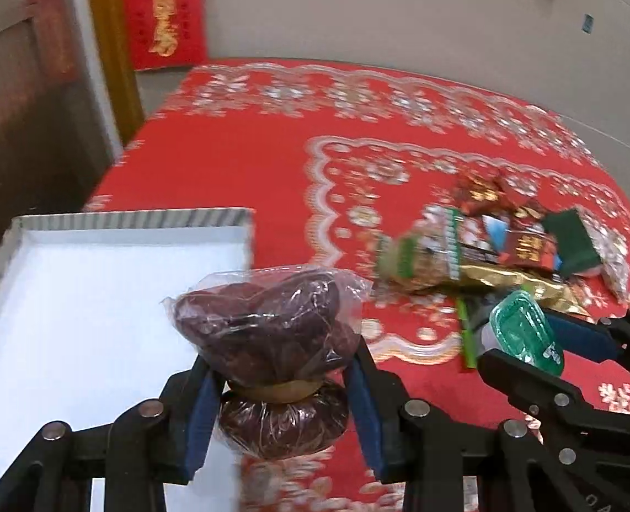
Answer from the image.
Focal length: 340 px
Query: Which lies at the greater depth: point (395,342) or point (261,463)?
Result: Out of point (395,342) and point (261,463), the one further from the camera is point (395,342).
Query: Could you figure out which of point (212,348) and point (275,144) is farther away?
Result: When point (212,348) and point (275,144) are compared by camera distance, the farther is point (275,144).
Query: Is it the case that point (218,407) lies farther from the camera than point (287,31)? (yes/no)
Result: No.
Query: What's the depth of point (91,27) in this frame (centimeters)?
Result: The depth of point (91,27) is 42.0 centimeters.
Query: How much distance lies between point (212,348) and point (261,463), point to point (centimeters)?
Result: The real-world distance between point (212,348) and point (261,463) is approximately 12.3 centimeters.
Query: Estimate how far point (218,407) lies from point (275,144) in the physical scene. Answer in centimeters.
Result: Measured point to point, point (275,144) and point (218,407) are 32.9 centimeters apart.
